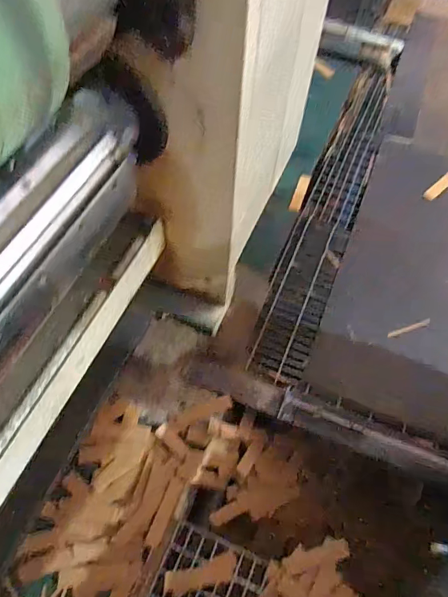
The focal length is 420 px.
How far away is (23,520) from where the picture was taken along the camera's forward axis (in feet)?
3.348

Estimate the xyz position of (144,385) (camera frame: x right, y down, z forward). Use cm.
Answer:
(-22.8, 25.1, 121.8)

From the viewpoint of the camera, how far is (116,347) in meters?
1.217

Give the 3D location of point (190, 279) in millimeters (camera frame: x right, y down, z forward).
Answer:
(-91, -51, 1154)

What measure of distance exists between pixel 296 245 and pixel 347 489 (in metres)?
0.802

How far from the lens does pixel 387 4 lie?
2268mm

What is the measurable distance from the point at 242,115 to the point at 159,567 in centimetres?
102.2

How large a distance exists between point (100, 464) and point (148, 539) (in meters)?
0.223

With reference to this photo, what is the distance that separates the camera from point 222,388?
1.250m

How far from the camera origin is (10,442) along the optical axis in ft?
2.461

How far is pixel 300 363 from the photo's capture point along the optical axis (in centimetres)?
129.1

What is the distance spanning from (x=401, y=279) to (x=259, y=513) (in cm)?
88.6

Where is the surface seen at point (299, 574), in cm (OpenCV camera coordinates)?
(17.8, 65.3, 99.7)

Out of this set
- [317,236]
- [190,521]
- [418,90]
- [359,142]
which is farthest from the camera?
[418,90]

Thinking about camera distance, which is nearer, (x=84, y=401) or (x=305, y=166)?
(x=84, y=401)

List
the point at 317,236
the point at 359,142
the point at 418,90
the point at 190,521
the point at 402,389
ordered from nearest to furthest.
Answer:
the point at 190,521 → the point at 402,389 → the point at 317,236 → the point at 359,142 → the point at 418,90

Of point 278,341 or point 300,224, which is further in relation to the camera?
point 300,224

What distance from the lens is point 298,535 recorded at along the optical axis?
116.1 centimetres

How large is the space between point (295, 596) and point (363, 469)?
1.202ft

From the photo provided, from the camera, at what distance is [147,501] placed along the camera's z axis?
1.068 metres

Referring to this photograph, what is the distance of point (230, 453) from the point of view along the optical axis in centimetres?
120.0

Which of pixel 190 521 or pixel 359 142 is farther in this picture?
pixel 359 142

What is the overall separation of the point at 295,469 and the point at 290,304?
508mm
